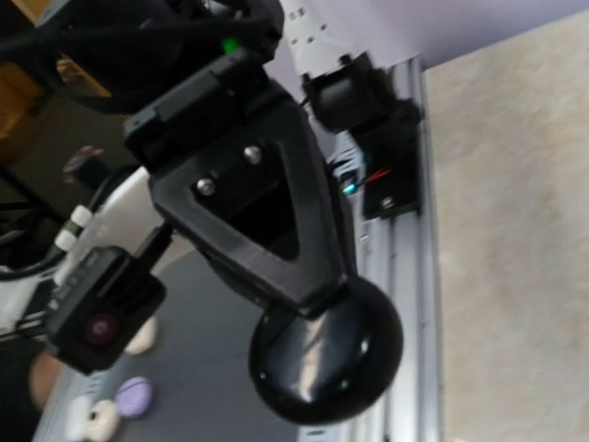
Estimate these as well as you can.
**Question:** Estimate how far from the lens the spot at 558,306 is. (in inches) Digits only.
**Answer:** 14.4

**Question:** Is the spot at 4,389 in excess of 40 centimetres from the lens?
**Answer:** Yes.

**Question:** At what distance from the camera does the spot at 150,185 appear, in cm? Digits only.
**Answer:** 18.7

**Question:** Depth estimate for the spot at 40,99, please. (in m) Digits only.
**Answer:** 4.580

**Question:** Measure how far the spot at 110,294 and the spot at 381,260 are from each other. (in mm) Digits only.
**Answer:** 349

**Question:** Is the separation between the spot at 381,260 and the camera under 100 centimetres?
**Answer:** Yes.

